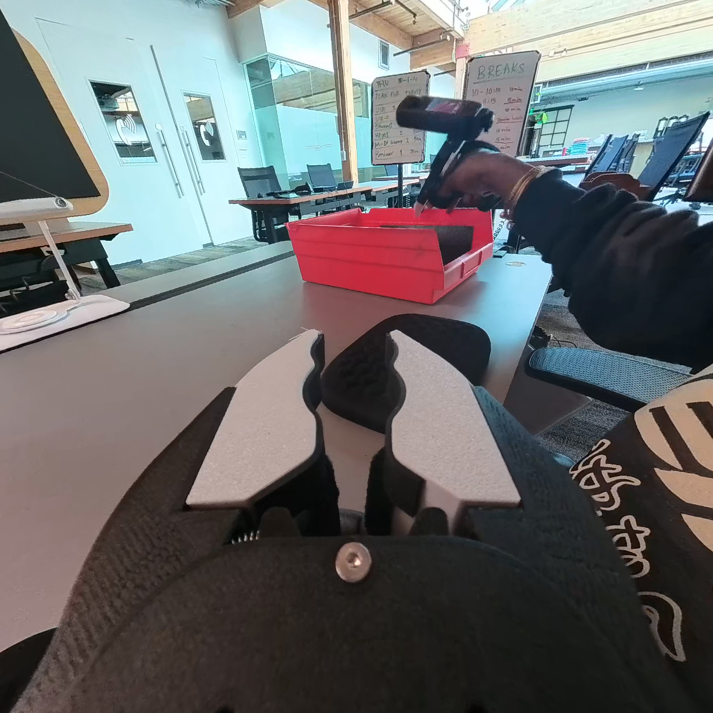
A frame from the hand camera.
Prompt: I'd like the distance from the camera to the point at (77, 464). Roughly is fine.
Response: 22 cm

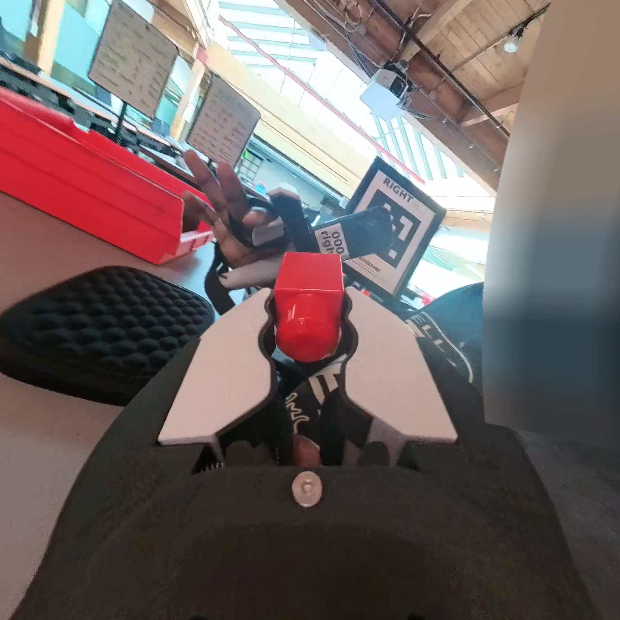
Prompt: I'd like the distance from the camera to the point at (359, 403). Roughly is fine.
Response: 7 cm

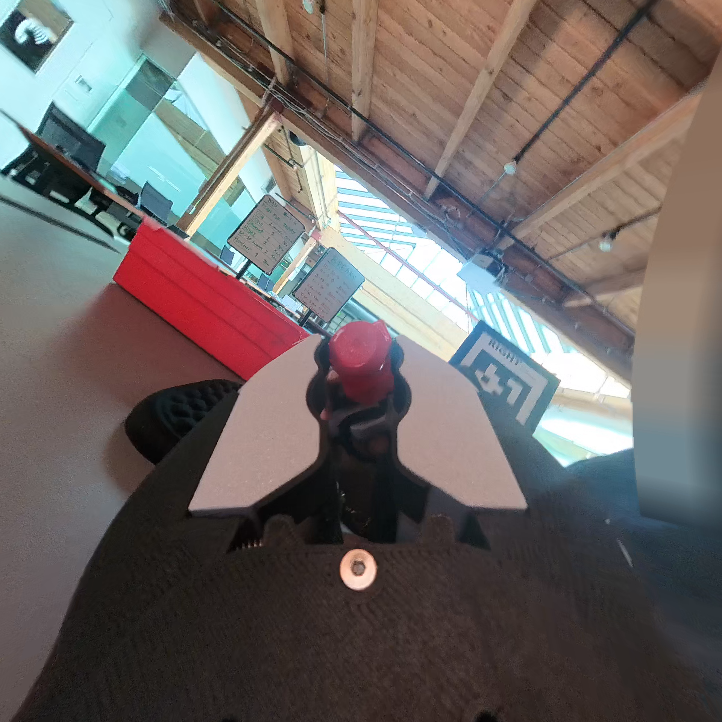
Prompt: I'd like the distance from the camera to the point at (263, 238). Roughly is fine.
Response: 154 cm

